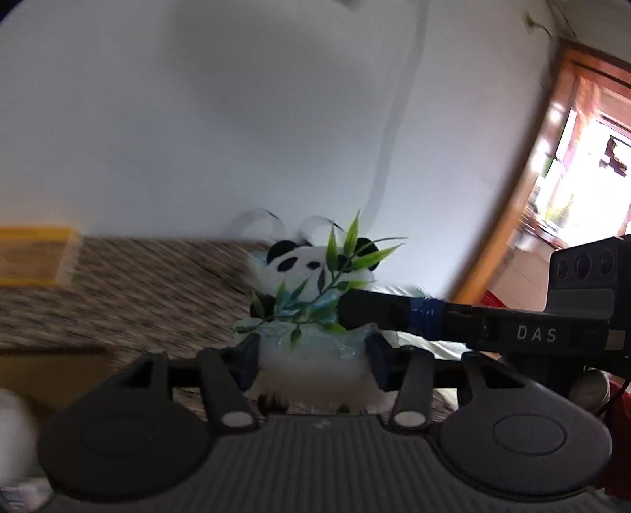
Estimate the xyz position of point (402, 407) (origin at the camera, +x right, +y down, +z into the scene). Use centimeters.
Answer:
(1.9, 3.6, 6.5)

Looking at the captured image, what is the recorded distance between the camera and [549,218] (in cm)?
186.4

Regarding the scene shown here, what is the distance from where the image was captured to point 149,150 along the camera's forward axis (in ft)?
1.506

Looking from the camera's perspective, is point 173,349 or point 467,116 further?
point 467,116

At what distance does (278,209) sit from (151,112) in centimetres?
37.3

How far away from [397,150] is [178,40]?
620mm

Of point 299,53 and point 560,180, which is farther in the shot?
point 560,180

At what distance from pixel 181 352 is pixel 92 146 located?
0.417 meters

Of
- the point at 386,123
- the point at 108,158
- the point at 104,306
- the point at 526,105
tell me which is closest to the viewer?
the point at 104,306

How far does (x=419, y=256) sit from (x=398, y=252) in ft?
0.453

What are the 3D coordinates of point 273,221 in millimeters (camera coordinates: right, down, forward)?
(-129, -101, 704)

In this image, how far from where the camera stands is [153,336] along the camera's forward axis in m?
0.350

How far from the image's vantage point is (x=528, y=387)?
64mm

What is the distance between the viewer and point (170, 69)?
39.1cm

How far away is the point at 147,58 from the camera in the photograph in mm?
354

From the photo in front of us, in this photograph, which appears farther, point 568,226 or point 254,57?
point 568,226

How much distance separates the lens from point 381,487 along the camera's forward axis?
0.130 feet

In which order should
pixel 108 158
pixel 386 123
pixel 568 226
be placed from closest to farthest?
pixel 108 158 < pixel 386 123 < pixel 568 226

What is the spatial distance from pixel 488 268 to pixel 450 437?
1.667 metres

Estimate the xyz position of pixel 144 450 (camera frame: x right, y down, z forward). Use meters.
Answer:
(-0.037, 0.038, 0.042)

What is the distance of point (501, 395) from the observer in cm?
6.3

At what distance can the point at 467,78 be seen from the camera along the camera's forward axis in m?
0.729

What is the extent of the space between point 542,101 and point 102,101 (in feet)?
5.553
